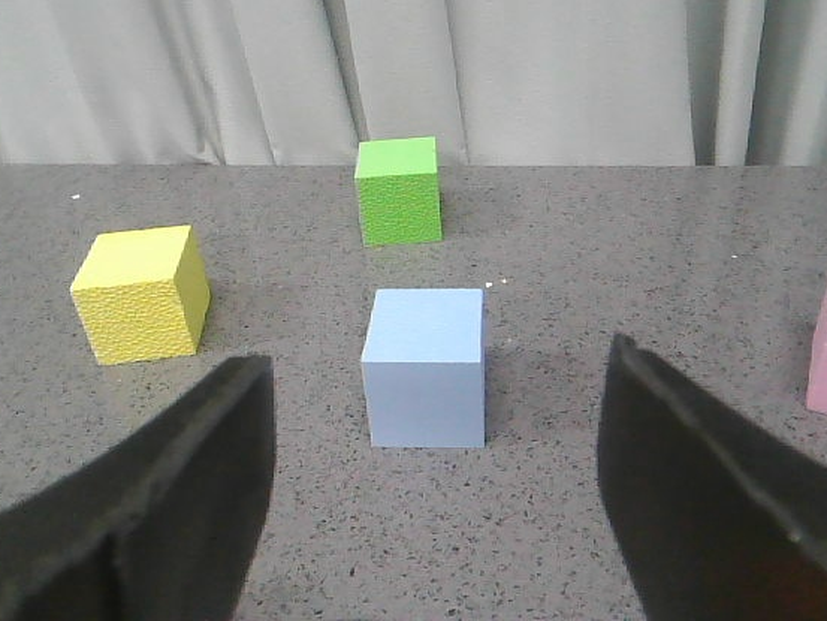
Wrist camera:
In a vertically flipped version of this photo, is the block seen at <141, 288> on the left or right?
[A] left [B] right
A
Poking the block seen at <141, 288> so it moves away from the image's vertical centre line: left or right side?
[A] left [B] right
B
